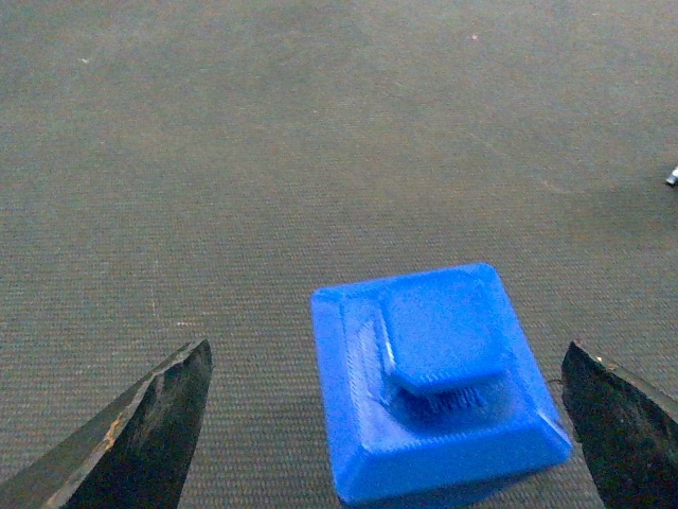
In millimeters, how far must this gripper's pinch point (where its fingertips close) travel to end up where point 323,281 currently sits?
99

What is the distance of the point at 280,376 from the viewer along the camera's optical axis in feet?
0.552

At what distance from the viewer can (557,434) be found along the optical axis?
78 millimetres

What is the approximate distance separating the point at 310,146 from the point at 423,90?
3.69 inches

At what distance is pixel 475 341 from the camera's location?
0.245 feet

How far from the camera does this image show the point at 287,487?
0.144 meters

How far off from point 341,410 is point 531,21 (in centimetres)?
38.6

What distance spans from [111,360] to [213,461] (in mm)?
64

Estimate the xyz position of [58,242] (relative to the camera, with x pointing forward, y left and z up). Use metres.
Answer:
(0.214, 0.146, 0.011)

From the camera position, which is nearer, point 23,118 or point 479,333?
point 479,333

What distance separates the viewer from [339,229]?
0.214 m

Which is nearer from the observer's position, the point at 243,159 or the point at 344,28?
the point at 243,159

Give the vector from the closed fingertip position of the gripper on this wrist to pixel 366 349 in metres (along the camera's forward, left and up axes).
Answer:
(-0.018, 0.006, 0.006)

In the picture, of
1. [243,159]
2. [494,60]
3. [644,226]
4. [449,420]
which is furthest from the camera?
[494,60]

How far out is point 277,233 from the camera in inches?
8.42

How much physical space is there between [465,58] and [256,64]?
15.5 centimetres

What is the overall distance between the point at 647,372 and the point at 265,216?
18.1 centimetres

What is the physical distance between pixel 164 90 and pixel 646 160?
30.7cm

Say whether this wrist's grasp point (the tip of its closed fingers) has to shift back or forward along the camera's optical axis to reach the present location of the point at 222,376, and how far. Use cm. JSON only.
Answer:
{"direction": "forward", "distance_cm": 6.9}

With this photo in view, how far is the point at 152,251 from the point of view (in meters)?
0.209

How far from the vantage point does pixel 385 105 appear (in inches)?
11.02

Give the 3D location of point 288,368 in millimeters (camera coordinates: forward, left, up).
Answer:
(170, 24, -41)

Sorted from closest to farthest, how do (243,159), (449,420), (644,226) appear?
1. (449,420)
2. (644,226)
3. (243,159)

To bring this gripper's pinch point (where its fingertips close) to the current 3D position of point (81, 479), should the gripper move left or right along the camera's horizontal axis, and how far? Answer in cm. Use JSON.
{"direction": "left", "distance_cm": 4.8}

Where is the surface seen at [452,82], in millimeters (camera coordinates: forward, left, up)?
(296, -71, 126)

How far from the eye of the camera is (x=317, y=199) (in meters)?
0.227
